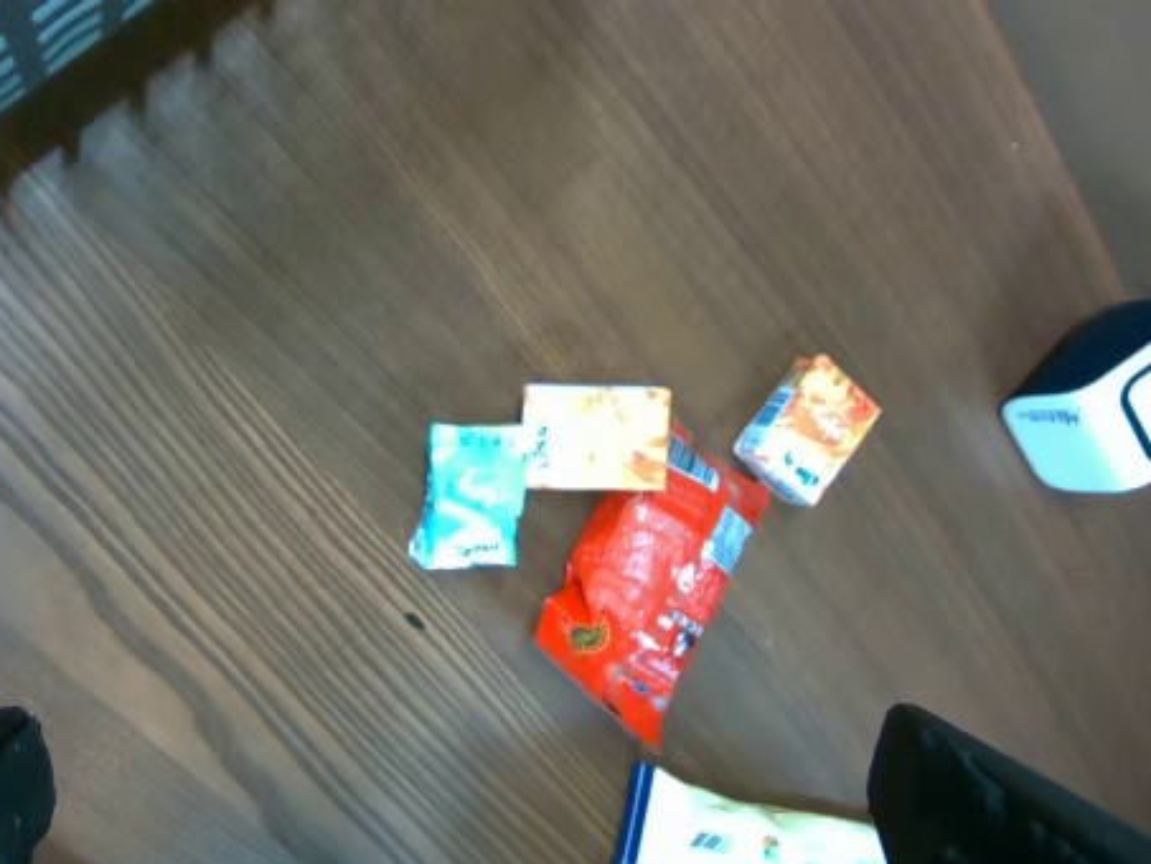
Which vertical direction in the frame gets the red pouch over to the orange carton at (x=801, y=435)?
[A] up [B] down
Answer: A
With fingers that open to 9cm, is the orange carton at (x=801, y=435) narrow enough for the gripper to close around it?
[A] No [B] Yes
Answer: B
